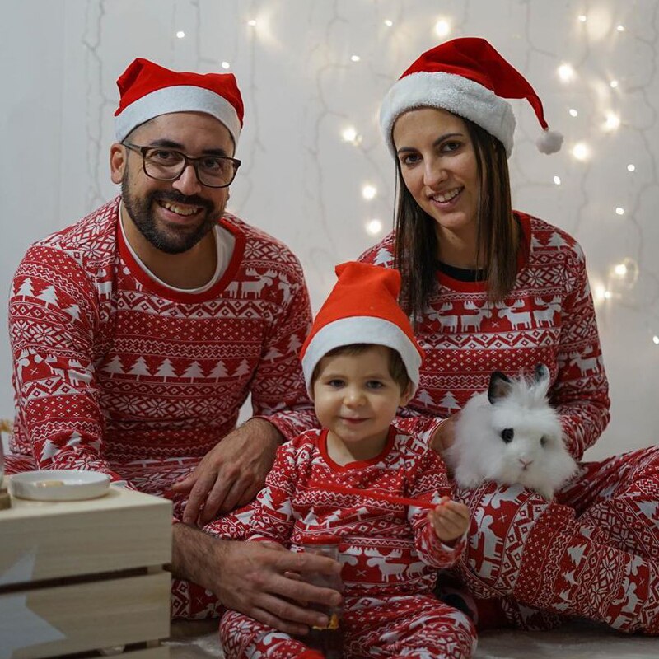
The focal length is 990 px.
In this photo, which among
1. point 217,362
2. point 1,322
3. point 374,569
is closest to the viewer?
point 374,569

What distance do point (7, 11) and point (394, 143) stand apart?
1.64 metres

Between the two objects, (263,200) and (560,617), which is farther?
(263,200)

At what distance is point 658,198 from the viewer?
10.8 feet

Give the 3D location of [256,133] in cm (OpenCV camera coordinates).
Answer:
(-24, -64, 323)

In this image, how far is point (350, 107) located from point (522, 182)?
622mm

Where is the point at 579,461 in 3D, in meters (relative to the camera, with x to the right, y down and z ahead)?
(0.55, 0.29, 2.18)

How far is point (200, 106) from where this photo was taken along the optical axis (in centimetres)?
208

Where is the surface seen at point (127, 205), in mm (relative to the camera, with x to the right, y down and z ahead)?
(-426, -261, 2076)

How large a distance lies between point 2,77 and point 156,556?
2279 mm

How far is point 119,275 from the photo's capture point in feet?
6.70

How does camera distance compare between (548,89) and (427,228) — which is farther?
(548,89)

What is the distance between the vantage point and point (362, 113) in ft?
10.6

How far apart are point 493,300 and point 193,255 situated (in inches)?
25.6

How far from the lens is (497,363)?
82.4 inches

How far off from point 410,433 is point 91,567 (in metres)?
0.74

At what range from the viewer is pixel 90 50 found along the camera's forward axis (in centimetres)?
323

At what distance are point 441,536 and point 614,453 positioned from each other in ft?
6.22

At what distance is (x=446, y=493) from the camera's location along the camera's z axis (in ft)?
5.86

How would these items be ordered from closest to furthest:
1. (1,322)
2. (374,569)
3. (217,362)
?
(374,569) < (217,362) < (1,322)

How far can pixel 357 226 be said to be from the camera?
10.7 feet

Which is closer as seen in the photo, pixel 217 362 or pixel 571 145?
pixel 217 362

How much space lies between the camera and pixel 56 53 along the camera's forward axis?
128 inches
